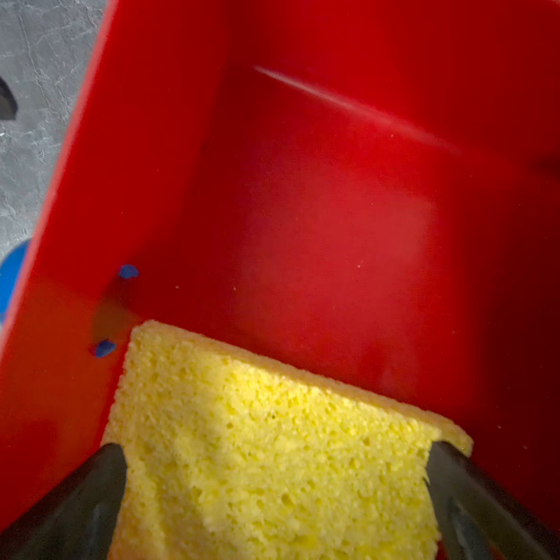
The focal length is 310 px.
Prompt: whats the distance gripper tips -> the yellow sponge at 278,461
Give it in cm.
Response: about 1.9 centimetres

